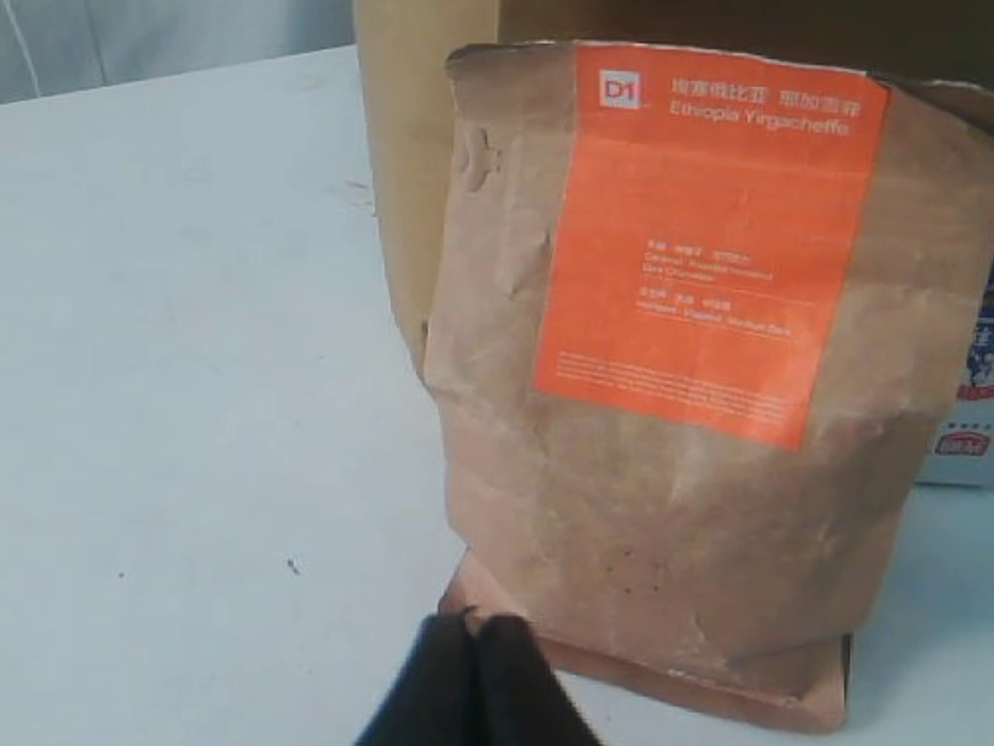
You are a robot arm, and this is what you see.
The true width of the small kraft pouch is 11.8 cm.
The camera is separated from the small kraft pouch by 22.5 cm.
